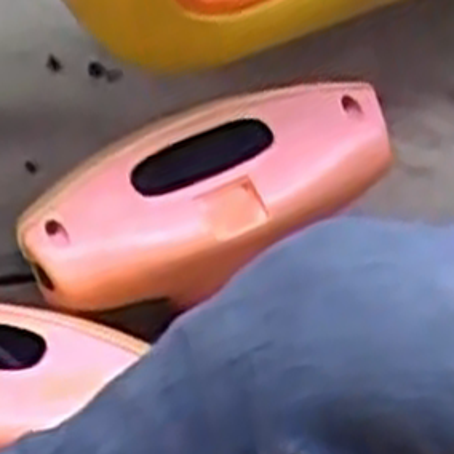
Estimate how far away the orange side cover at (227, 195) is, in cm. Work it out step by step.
Opposite edges: (36, 283), (380, 110)
Real size ≈ 30.8 cm
Size in the image = √((380 - 36)² + (283 - 110)²) = 385 px
Focal length ≈ 1220 px
Depth = focal length × real size / size in the image = 1220 × 30.8 / 385 = 97.6 cm
